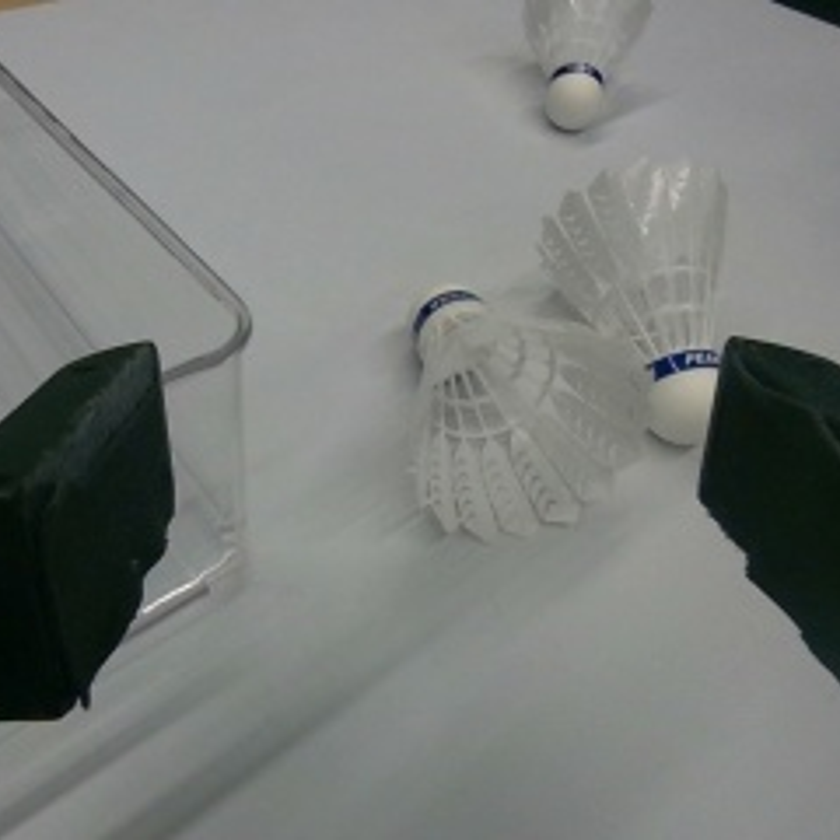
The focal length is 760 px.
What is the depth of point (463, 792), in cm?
15.9
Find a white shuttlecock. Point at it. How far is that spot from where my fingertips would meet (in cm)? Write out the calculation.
Where the fingertips would meet: at (418, 387), depth: about 10.8 cm
White shuttlecock: at (635, 236), depth: about 22.6 cm
Ahead = object depth - fingertip depth = 22.6 - 10.8 = 11.8 cm
Right of the fingertips: about 7.0 cm
Down from the fingertips: about -5.0 cm
Distance = sqrt(ahead^2 + right^2 + down^2) = sqrt(11.8^2 + 7.0^2 + (-5.0)^2) = 14.6 cm
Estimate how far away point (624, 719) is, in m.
0.174
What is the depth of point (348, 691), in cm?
17.1
